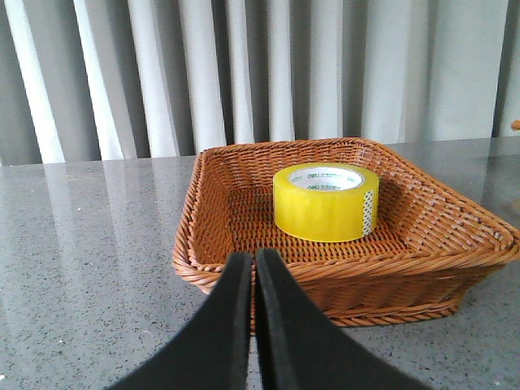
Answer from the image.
Is the yellow tape more than 20cm wide? No.
In this photo, with respect to the basket @ (x=434, y=244), does the yellow tape appear left or right? left
